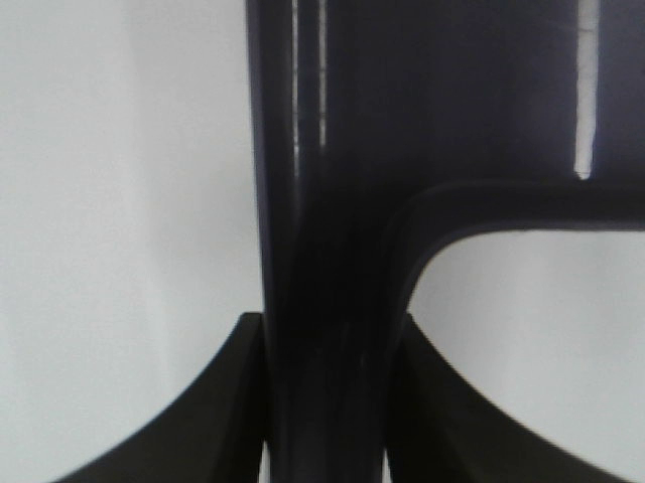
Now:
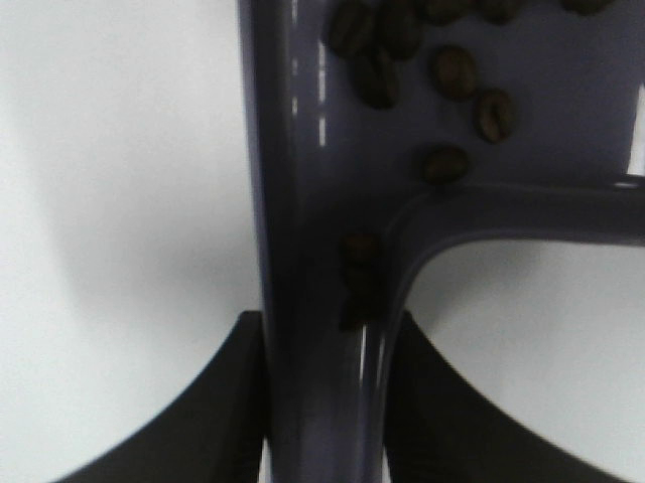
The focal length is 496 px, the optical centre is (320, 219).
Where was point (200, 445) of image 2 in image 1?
on the gripper
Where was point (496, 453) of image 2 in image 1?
on the gripper
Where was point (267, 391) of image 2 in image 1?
on the gripper
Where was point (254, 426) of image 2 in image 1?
on the gripper
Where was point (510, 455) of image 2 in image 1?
on the gripper
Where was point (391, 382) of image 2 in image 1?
on the gripper
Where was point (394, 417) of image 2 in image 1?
on the gripper
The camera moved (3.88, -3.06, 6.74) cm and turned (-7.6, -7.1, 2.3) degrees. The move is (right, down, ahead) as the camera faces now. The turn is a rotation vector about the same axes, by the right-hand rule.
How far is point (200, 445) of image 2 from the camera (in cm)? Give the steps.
In image 1: it moves with the camera, so can't triangulate
Estimated depth ≈ 6.9 cm
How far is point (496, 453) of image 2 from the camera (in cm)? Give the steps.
In image 1: it moves with the camera, so can't triangulate
Estimated depth ≈ 6.6 cm
